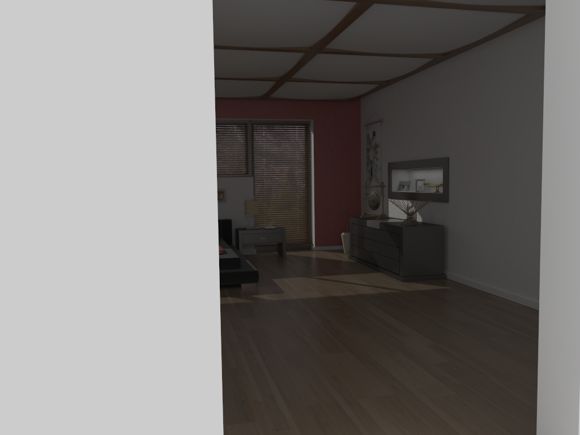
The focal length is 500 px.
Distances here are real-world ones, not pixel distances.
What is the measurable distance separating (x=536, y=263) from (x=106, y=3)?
4087 millimetres

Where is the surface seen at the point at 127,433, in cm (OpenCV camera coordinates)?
(-44, 59, 136)

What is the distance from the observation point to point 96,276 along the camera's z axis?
1.32 metres

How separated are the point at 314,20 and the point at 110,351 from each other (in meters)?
3.19

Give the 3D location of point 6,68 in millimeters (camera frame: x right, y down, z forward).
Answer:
(-699, -367, 1239)

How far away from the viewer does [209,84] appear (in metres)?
1.35

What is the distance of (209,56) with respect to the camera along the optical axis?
4.42 feet

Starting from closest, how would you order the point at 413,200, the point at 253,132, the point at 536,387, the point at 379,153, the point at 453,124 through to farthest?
the point at 536,387 < the point at 453,124 < the point at 413,200 < the point at 379,153 < the point at 253,132

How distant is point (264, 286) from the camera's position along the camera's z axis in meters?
5.42

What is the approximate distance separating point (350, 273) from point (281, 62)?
8.50 ft

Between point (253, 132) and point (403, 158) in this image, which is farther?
point (253, 132)

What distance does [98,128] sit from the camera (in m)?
1.30

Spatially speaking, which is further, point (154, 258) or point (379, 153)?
point (379, 153)

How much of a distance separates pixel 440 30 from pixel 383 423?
3.13m

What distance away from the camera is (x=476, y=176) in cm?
512

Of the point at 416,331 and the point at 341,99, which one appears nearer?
the point at 416,331

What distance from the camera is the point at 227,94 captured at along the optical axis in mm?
6898

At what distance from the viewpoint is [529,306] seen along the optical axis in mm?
4381

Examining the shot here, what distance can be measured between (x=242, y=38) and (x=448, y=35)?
1725 mm

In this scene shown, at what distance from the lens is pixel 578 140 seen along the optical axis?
65.7 inches

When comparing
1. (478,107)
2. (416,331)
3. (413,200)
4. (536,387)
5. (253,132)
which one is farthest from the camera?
(253,132)

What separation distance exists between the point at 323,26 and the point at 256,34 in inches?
21.3

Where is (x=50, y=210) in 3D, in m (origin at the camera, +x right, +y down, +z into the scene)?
(-0.61, -0.02, 1.28)
